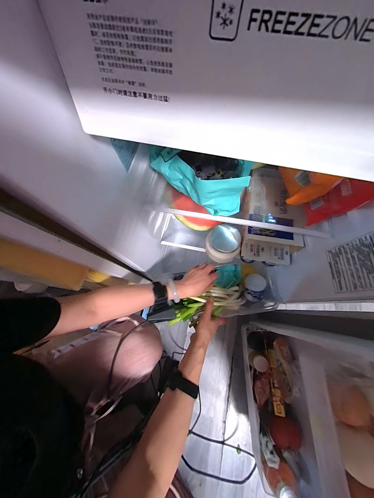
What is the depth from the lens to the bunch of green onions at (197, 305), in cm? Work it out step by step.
Opposite edges: (168, 321), (242, 297)
Physical size across the line of sight: about 23.6 cm
Size in the image = sqrt((242 - 168)^2 + (321 - 297)^2) = 78 px
Focal length: about 170 px
Distance = focal length * physical size / size in the image = 170 * 23.6 / 78 = 51.4 cm
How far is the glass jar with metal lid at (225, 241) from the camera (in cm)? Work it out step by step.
Opposite edges: (222, 223), (222, 264)
Physical size across the line of sight: about 11.4 cm
Size in the image = 264 - 223 = 41 px
Distance = focal length * physical size / size in the image = 170 * 11.4 / 41 = 47.3 cm
